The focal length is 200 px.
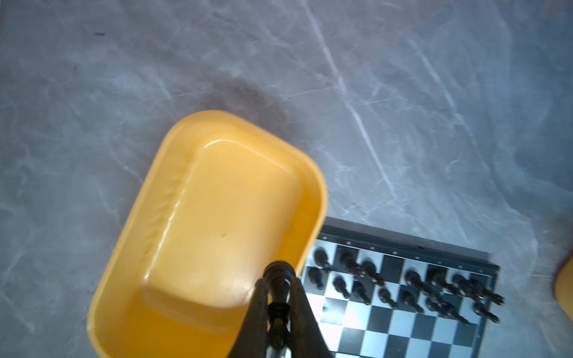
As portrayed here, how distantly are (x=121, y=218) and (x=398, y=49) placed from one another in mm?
403

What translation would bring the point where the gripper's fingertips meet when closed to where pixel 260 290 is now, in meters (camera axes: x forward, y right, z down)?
(-0.010, -0.007, -0.006)

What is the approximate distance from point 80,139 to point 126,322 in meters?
0.20

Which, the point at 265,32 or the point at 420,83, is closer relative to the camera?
the point at 265,32

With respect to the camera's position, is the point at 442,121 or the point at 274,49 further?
the point at 442,121

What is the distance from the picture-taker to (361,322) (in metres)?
0.26

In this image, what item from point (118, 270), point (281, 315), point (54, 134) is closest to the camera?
point (281, 315)

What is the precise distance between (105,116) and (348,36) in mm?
310

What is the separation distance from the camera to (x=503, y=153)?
0.935 ft

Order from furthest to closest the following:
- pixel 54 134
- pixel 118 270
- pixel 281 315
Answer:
pixel 54 134 > pixel 118 270 > pixel 281 315

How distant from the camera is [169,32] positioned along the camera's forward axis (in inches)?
9.33

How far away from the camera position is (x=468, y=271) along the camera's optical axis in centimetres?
26.8

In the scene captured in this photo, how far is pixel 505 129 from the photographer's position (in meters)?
0.28

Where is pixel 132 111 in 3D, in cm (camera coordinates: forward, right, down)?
(23.7, -17.3, -7.1)

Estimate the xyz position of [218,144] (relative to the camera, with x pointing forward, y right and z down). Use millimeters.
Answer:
(242, -74, -35)

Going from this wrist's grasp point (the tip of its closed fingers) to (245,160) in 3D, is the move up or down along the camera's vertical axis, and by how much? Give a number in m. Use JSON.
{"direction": "up", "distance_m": 0.069}

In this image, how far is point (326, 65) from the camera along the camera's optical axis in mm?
256

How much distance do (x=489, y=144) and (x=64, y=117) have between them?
54.7cm

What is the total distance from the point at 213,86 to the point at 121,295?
238mm

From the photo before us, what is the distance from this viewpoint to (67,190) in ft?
0.77

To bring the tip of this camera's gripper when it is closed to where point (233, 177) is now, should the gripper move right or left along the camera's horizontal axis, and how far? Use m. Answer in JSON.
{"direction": "left", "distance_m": 0.056}

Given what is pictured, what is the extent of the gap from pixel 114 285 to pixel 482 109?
48.8 centimetres

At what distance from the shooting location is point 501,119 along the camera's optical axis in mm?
282

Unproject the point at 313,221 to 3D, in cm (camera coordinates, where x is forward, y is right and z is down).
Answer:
(20.2, 3.4, 4.3)

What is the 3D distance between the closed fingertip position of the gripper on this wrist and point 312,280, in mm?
172

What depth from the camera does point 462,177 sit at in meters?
0.28
